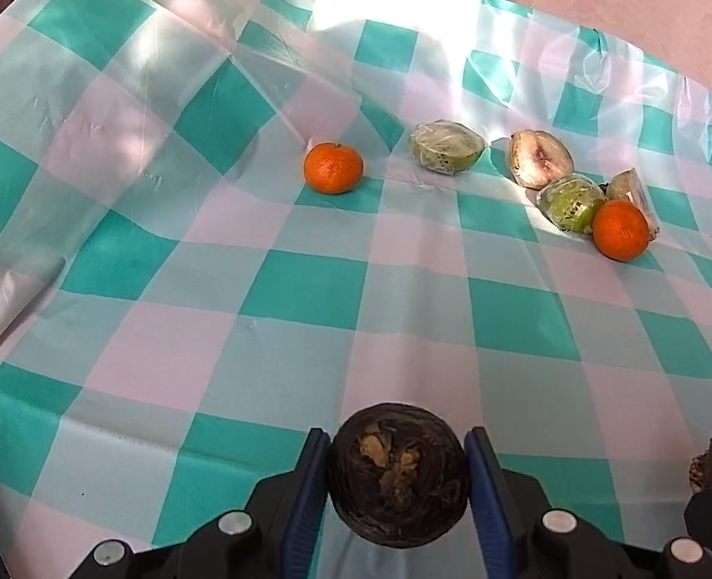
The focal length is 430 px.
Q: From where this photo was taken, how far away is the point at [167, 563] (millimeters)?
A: ~70 mm
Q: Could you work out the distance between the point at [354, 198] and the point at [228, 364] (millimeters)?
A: ~167 mm
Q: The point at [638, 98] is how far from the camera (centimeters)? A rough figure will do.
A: ~39 cm
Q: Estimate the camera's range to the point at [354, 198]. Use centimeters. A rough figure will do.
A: ~30 cm
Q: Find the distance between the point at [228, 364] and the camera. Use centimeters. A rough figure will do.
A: ~18 cm
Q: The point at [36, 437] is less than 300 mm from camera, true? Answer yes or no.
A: Yes
